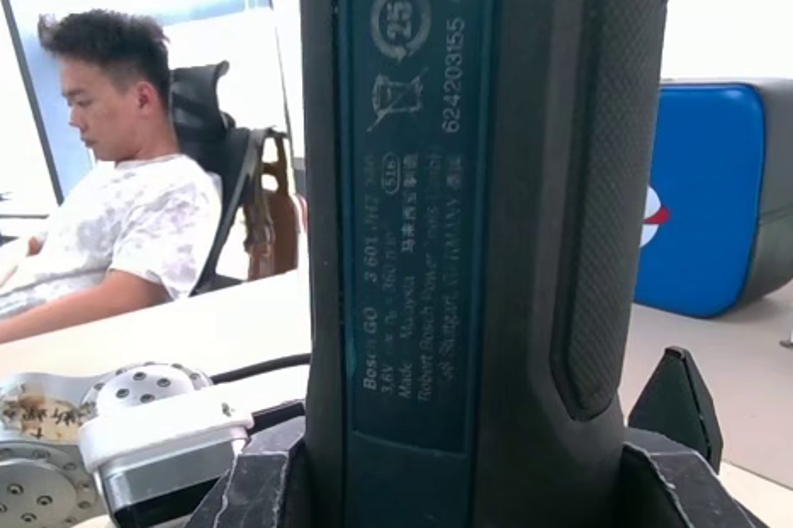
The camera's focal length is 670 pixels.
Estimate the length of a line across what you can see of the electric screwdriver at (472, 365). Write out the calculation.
Actual span ≈ 3.2 cm
Endpoints: (313, 365), (620, 365)
Apparent span = 620 − 313 = 307 px
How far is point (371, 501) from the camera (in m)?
0.071
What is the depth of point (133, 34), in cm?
126.0
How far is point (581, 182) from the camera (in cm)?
6.1
